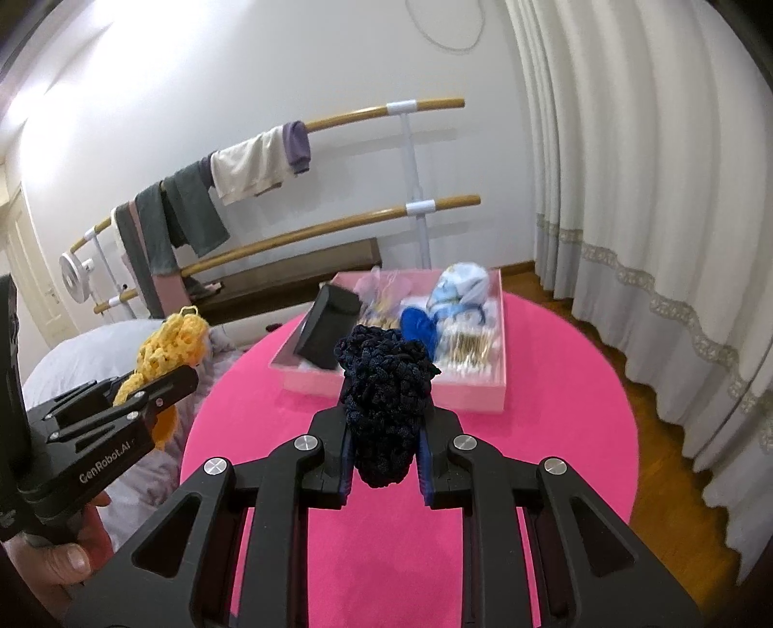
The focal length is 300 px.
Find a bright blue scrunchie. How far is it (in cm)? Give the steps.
Position in the image: (418, 327)
Opposite edges: (401, 314), (436, 344)
Span in pixels = sqrt((436 - 401)^2 + (344 - 314)^2) = 46 px
True span: about 6.0 cm
Distance = focal length * true span / span in pixels = 300 * 6.0 / 46 = 39.1 cm
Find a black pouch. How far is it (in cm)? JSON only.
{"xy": [329, 333], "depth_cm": 38.2}
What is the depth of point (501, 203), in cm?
153.0
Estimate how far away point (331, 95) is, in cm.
111.8
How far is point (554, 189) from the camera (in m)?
1.157
